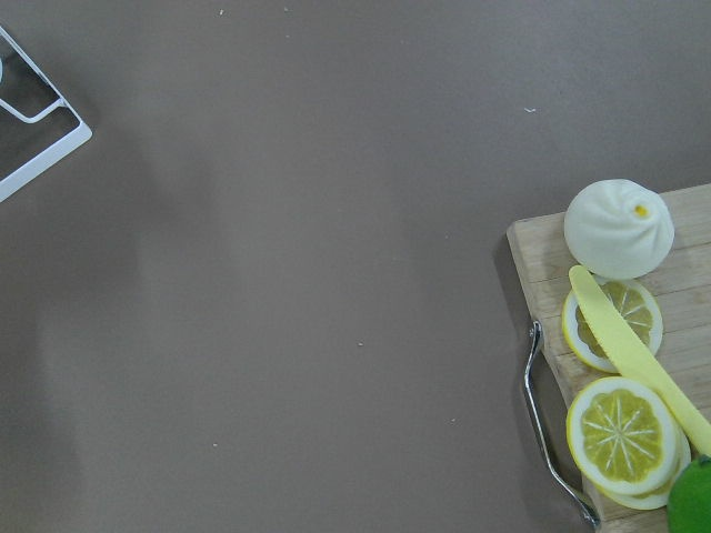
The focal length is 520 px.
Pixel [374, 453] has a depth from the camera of 298 mm.
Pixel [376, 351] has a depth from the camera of 314 mm.
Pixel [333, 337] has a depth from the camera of 316 mm.
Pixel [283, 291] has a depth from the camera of 323 mm.
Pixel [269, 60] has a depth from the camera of 368 mm.
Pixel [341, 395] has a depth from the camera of 307 mm.
